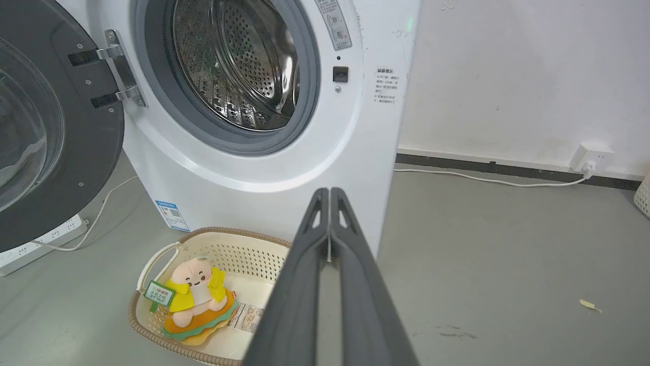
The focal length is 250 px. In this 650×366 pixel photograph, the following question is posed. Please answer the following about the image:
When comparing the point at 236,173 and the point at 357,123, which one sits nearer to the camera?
the point at 357,123

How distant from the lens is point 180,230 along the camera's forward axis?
2.521ft

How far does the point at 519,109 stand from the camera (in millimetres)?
787

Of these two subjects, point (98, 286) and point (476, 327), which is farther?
point (98, 286)

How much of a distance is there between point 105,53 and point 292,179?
0.39 meters

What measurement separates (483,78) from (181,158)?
0.89m

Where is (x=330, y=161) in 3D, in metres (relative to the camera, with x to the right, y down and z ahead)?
(0.012, -0.034, 0.446)

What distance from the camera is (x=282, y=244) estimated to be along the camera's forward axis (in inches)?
21.19

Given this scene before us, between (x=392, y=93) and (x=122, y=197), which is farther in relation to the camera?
(x=122, y=197)

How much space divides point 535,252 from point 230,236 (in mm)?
801

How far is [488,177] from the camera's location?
0.92 meters

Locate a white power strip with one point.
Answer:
(45, 239)

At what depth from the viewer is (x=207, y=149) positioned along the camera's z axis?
1.736 ft

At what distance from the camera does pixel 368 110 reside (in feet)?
1.21

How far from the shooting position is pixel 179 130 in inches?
20.38

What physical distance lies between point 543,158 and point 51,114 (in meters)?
1.31

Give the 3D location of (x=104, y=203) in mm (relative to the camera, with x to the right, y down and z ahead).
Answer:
(-804, 82, 891)

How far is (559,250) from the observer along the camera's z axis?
662 millimetres
